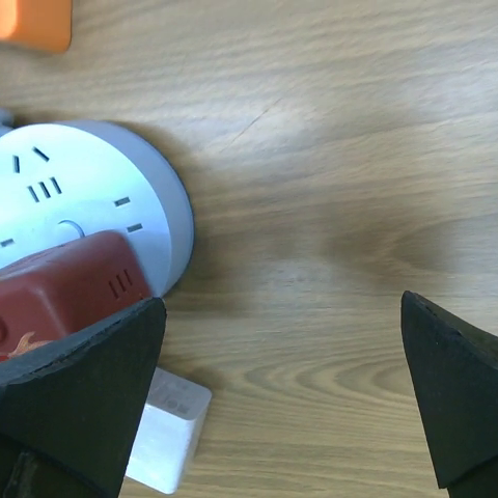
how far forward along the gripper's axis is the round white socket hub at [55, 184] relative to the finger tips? Approx. 2.3 in
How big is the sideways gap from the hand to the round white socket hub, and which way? 4.0 in to the left
